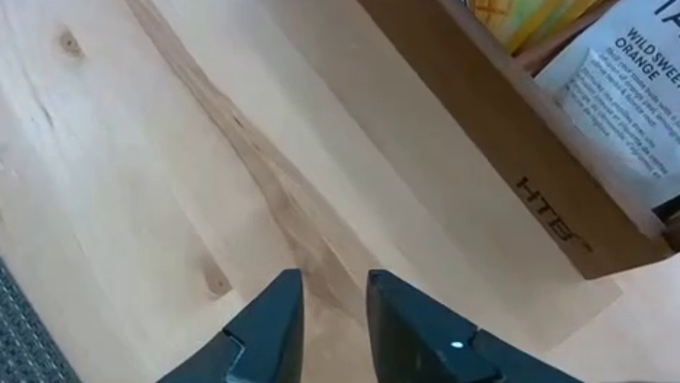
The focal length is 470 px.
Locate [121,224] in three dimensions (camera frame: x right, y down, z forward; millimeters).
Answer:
(-99, 15, 207)

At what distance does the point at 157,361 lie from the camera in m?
0.189

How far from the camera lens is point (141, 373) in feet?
0.613

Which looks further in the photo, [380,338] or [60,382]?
[60,382]

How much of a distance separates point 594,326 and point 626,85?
9.6 centimetres

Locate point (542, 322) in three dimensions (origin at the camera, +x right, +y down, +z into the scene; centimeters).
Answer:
(8.3, 5.4, 19.9)

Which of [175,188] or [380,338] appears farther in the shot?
[175,188]

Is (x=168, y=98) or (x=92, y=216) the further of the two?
(x=168, y=98)

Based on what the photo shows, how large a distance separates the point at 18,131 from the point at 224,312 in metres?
0.138

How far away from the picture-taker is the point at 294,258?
0.671 feet

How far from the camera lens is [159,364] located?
18.8 centimetres

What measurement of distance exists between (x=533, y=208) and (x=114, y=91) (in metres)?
0.204

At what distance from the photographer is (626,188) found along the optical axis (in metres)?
0.170

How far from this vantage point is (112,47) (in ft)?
0.777

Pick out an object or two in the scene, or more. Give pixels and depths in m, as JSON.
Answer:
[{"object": "white sachet", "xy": [651, 79], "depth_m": 0.167}]

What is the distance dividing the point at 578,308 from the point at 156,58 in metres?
0.226

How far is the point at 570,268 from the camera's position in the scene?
20.7 centimetres

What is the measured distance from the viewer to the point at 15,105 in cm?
22.5
